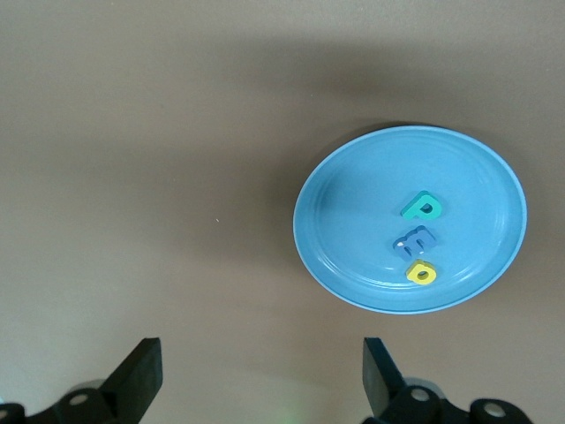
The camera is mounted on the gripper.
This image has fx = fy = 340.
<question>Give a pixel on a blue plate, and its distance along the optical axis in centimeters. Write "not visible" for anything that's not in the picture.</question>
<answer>(353, 222), 33 centimeters</answer>
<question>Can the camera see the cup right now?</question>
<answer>no</answer>
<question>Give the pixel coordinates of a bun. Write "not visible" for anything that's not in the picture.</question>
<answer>not visible</answer>
